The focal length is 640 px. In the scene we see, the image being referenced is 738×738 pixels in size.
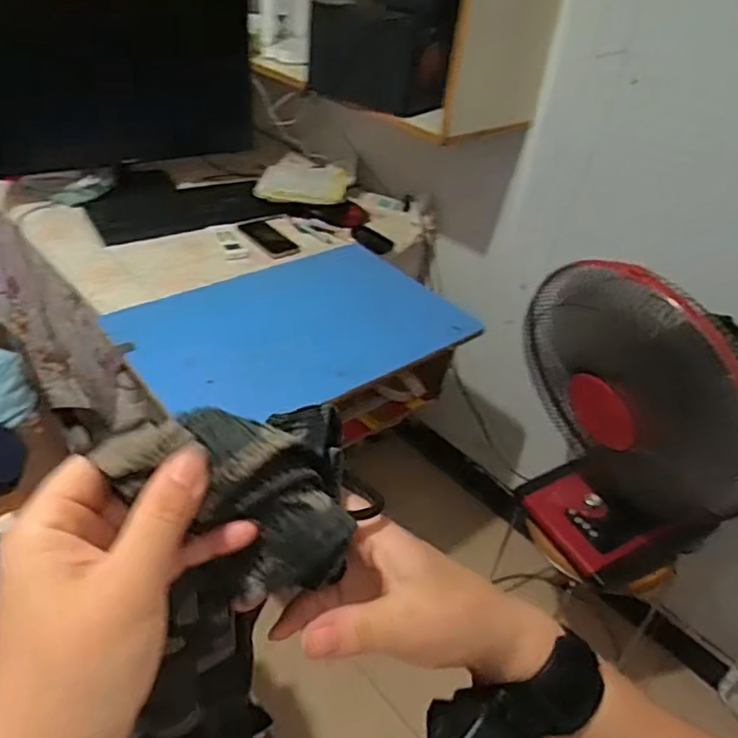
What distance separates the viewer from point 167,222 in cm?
148.9

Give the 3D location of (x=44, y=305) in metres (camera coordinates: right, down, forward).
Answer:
(-0.816, -0.159, 1.581)

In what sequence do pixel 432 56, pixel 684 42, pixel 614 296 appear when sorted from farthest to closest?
1. pixel 432 56
2. pixel 684 42
3. pixel 614 296

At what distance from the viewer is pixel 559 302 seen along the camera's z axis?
1.085m

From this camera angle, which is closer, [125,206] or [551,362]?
[551,362]

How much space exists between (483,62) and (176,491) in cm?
130.1

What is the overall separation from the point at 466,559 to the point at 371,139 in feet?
4.140

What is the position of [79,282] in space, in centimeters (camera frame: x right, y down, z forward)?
(-58.2, -17.5, 126.8)

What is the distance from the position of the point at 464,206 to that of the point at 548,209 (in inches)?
8.85

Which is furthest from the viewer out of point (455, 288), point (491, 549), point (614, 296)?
point (491, 549)

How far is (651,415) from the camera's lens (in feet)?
3.445

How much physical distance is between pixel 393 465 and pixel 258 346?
3.298ft

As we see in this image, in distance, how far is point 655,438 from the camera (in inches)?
42.52

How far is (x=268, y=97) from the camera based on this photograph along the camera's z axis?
5.104 feet

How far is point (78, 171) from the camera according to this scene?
1510 mm

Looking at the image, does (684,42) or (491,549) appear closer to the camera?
(684,42)

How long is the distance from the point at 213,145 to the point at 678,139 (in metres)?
1.072

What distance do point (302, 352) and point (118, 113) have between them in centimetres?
81.3

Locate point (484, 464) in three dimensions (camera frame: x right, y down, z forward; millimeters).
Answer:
(326, 269, 1816)

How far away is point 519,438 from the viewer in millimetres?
1806

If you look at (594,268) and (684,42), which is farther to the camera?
(684,42)

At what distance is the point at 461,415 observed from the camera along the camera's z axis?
1826mm

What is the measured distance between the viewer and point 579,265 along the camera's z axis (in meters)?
1.006
